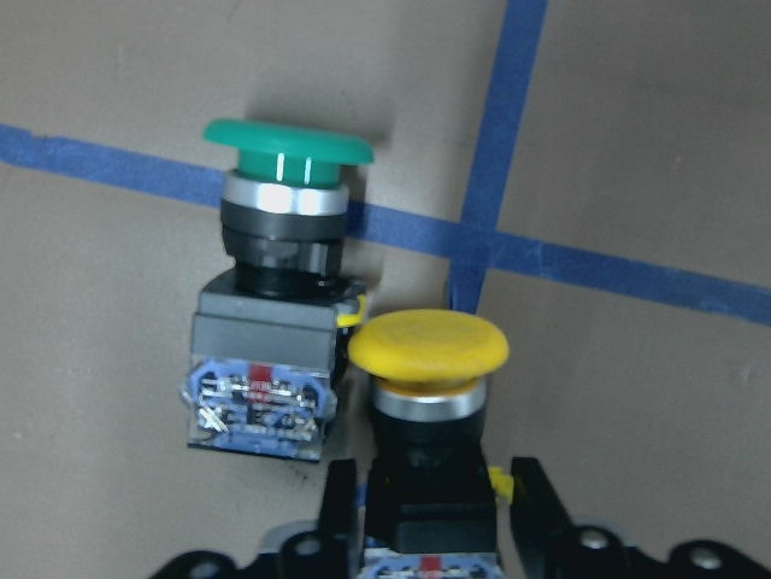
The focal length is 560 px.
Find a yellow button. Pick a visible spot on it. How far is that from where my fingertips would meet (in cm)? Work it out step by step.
Where the fingertips would meet: pixel (432, 492), depth ≈ 16.0 cm
Yellow button: pixel (416, 346), depth ≈ 12.6 cm
Forward = object depth - fingertip depth = 12.6 - 16.0 = -3.4 cm
Right of the fingertips ≈ -0.6 cm
Down from the fingertips ≈ -4.5 cm
Total distance = √(forward² + right² + down²) = √((-3.4)² + (-0.6)² + (-4.5)²) = 5.7 cm
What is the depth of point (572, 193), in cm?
14.9
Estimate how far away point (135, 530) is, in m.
0.171
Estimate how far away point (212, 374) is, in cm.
13.0
